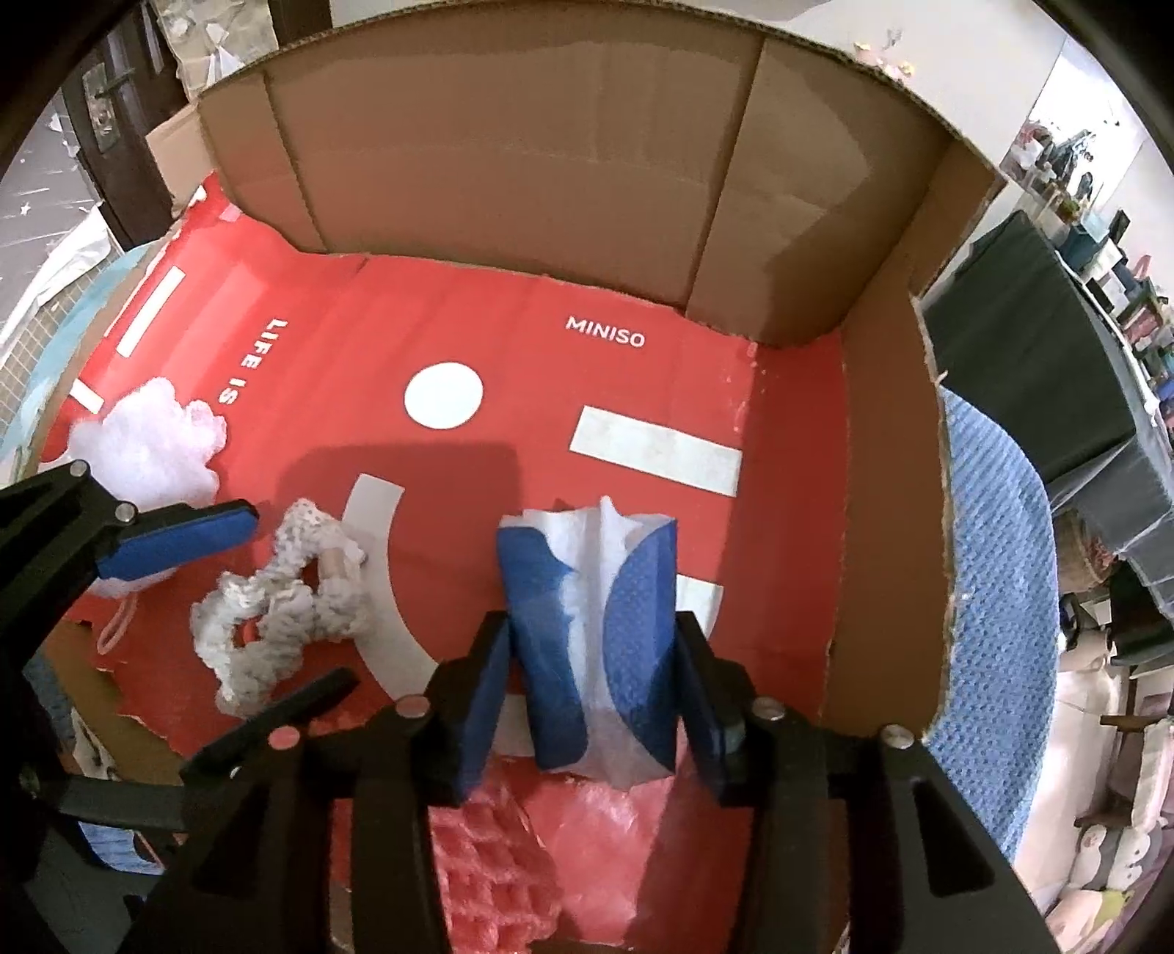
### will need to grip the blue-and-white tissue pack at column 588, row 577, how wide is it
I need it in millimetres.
41mm

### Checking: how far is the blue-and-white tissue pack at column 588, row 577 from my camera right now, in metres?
0.110m

